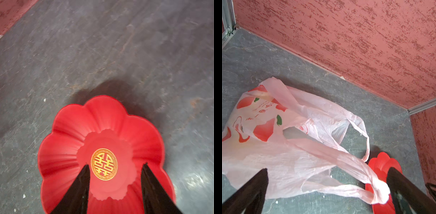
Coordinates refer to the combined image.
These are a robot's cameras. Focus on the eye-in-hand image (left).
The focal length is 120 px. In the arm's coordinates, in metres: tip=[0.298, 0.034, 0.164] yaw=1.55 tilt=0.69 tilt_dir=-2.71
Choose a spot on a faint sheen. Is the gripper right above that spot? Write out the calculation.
Faint sheen: at (194, 179)
Going straight down, the gripper lands at: (137, 143)
Offset right in the image: about 0.091 m
Offset up in the image: about -0.054 m
Image right, in the arm's axes = (cos(yaw), sin(yaw)) = (cos(1.55), sin(1.55)) = (0.021, 1.000)
Image up, in the arm's axes = (-sin(yaw), cos(yaw)) = (-1.000, 0.021)
Move = offset right * image right + offset up * image up = 0.091 * (0.021, 1.000) + (-0.054) * (-1.000, 0.021) = (0.056, 0.090) m
Target = tip + move = (0.298, 0.034) + (0.056, 0.090) = (0.354, 0.124) m
Length of the move = sqrt(0.056^2 + 0.090^2) = 0.106 m
Lined up (within 0.02 m)? 0.106 >= 0.02, so no
